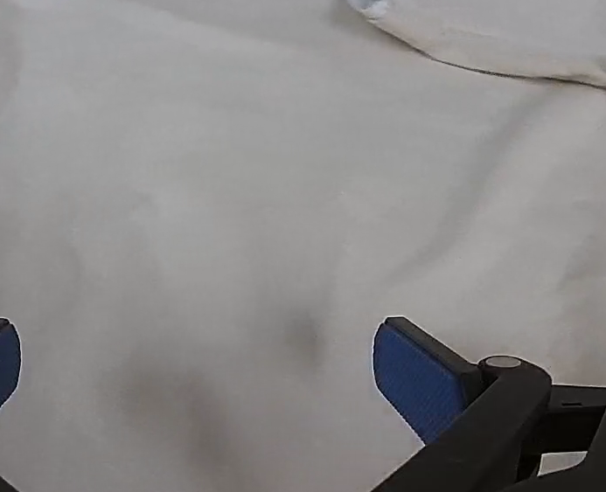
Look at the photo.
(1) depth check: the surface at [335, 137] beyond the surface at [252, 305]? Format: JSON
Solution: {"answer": true}
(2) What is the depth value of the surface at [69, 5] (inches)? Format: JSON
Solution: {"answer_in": 11.4}
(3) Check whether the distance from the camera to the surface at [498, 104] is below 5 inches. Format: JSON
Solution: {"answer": false}
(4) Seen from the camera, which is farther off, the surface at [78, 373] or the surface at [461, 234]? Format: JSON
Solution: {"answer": "surface at [461, 234]"}
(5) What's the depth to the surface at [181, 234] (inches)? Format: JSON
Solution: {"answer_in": 8.3}
